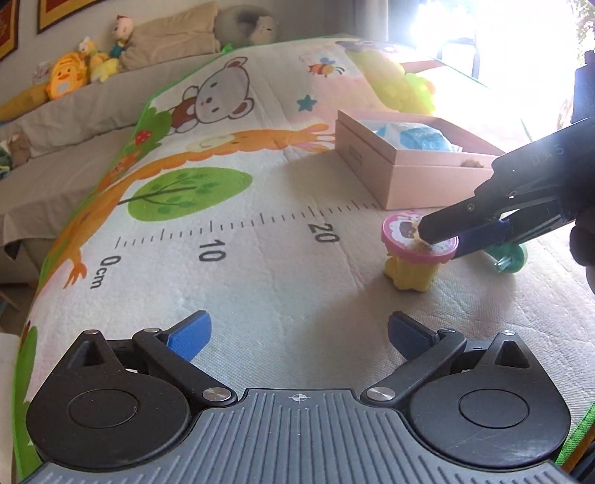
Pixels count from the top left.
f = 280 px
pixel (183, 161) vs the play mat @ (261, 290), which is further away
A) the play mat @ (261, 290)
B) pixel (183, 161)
B
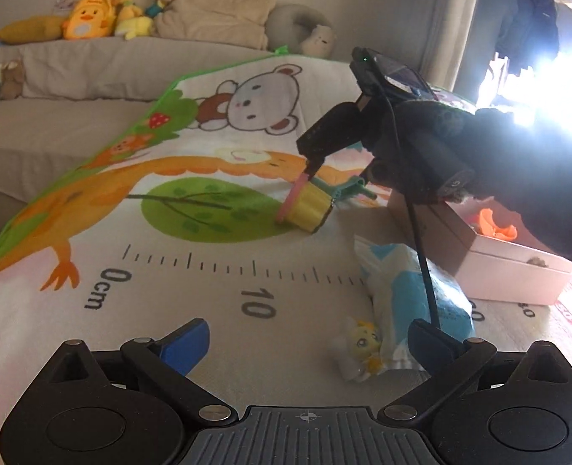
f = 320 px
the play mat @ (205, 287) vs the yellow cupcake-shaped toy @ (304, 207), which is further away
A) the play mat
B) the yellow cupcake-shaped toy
B
